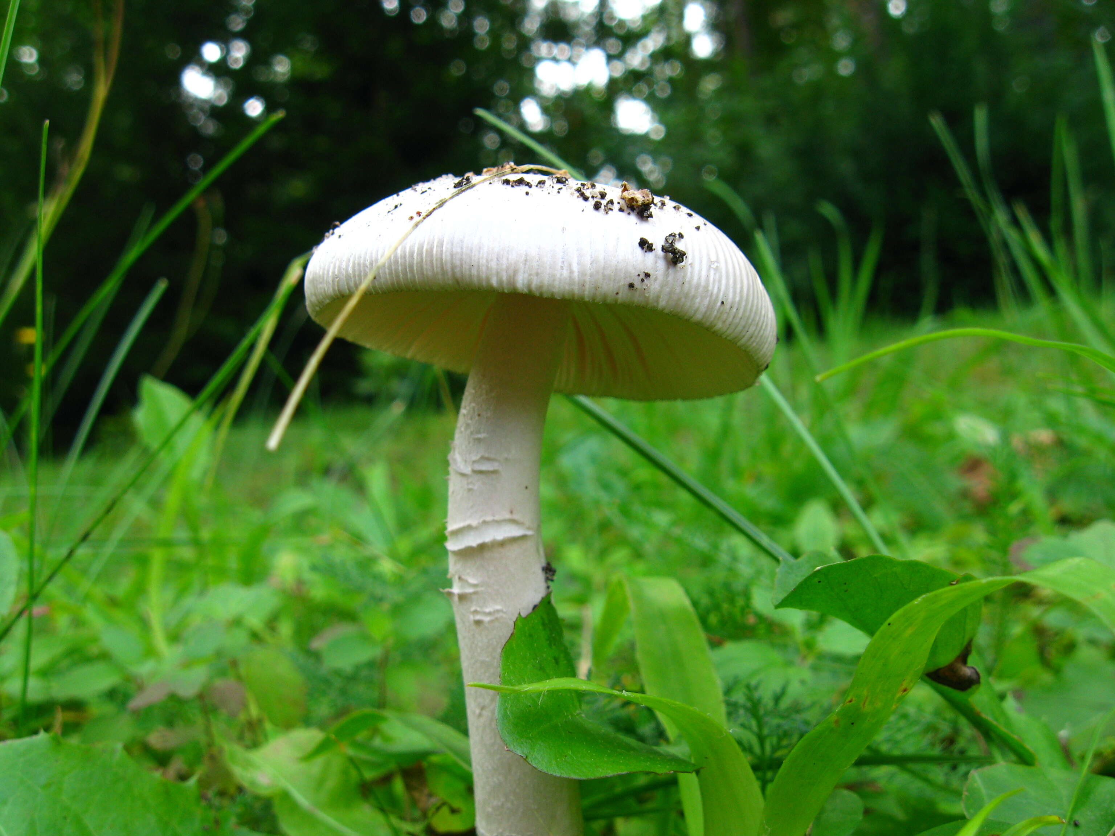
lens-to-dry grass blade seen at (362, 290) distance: 137 mm.
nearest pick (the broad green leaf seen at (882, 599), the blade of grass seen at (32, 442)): The broad green leaf.
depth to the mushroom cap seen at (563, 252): 135 mm.
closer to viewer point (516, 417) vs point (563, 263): Point (563, 263).
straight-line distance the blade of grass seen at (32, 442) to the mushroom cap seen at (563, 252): 107 mm.
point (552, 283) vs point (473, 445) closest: Point (552, 283).
